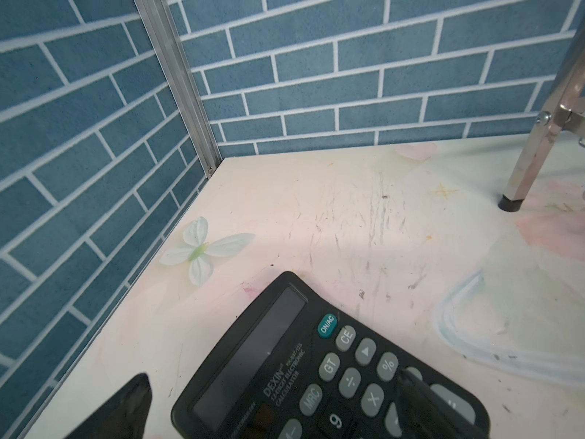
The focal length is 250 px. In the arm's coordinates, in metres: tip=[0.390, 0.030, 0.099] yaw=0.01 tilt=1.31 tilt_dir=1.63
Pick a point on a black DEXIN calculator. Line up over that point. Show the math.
Black DEXIN calculator: pixel (308, 365)
Spot straight below the gripper: (291, 432)
Error right in the picture ≈ 0.013 m
Error up in the picture ≈ 0.033 m
Picture right, in the arm's axes = (cos(yaw), sin(yaw)) = (cos(0.01), sin(0.01)) = (1.000, 0.010)
Picture up, in the arm's axes = (-sin(yaw), cos(yaw)) = (-0.010, 1.000)
Move = error right × picture right + error up × picture up = 0.013 × (1.000, 0.010) + 0.033 × (-0.010, 1.000) = (0.013, 0.033) m
New position = tip + move = (0.390, 0.030) + (0.013, 0.033) = (0.403, 0.063) m
Length of the move = √(0.013² + 0.033²) = 0.035 m
Already lined up (within 0.02 m)? 0.035 ≥ 0.02, so no
